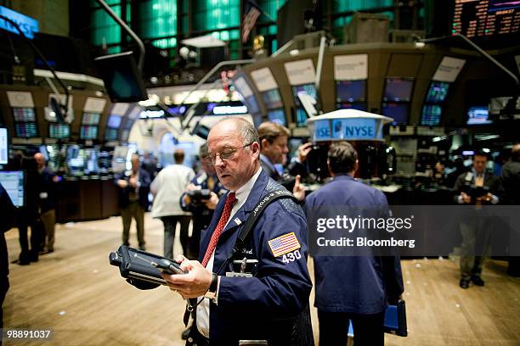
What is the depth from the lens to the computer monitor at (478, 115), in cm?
568.8
